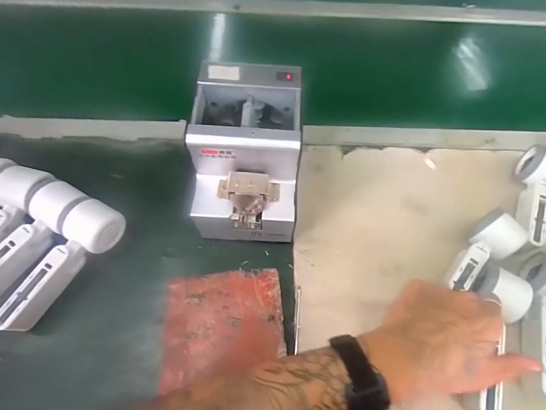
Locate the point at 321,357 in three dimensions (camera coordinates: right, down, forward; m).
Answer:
(0.042, 0.132, 0.277)

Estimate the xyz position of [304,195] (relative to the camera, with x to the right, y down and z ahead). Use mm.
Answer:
(47, -15, 476)

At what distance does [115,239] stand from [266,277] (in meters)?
0.204

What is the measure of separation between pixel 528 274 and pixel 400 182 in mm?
202

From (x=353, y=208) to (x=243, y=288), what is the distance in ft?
0.655

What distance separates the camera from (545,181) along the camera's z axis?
17.59 inches

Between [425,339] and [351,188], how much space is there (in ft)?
0.823

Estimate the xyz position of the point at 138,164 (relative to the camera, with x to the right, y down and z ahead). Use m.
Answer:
(-0.195, -0.059, 0.481)

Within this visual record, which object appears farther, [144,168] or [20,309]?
[144,168]

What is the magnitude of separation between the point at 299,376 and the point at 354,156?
0.338 metres

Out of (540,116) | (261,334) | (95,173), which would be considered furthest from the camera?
(540,116)

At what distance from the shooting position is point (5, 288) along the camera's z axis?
396mm

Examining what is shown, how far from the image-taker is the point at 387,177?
48.7 centimetres

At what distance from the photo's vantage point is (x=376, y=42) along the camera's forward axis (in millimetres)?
828

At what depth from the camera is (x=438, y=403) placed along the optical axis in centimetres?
34.9

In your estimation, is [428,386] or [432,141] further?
[432,141]

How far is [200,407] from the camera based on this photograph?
0.814ft

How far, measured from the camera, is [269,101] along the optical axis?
40.0cm

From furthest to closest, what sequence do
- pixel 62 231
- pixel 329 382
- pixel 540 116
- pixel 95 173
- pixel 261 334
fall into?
pixel 540 116, pixel 95 173, pixel 62 231, pixel 261 334, pixel 329 382

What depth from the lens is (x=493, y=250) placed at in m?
0.401

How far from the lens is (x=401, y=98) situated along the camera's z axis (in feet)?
2.985

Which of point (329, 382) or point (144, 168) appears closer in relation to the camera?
point (329, 382)

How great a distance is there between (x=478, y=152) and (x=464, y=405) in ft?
1.195
